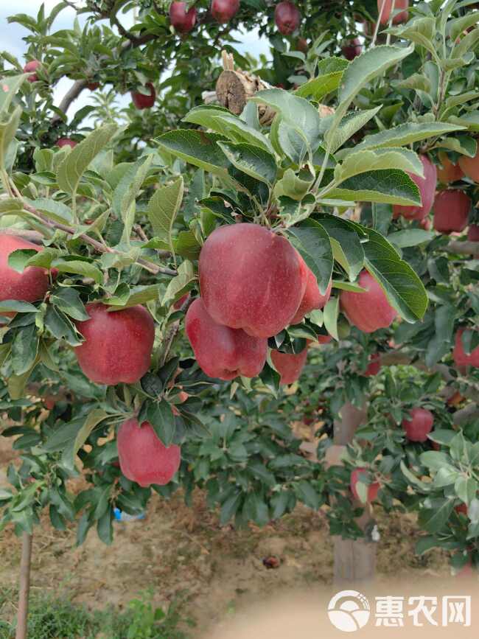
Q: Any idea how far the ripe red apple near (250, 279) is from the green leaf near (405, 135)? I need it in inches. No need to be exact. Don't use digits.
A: six inches
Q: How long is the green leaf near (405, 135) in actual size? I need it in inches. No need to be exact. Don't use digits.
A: four inches
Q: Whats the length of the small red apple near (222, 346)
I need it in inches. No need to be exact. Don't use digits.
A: three inches
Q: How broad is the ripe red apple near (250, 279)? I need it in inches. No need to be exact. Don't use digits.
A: three inches
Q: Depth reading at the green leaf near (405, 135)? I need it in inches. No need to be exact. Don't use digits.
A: twenty-two inches
